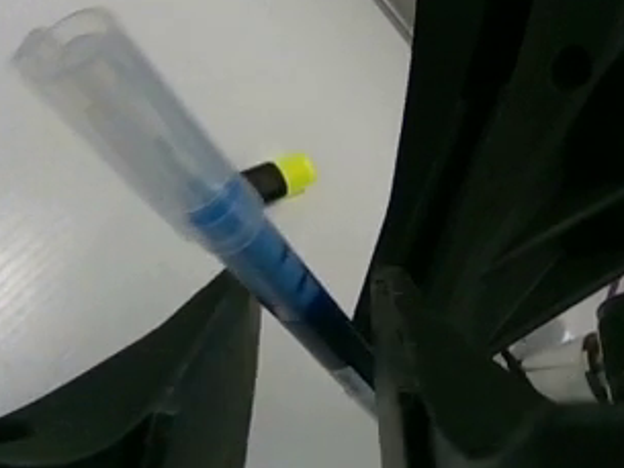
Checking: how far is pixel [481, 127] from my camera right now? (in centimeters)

17.3 cm

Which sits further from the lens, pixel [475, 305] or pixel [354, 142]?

pixel [354, 142]

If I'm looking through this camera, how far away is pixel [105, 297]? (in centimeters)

45.2 cm

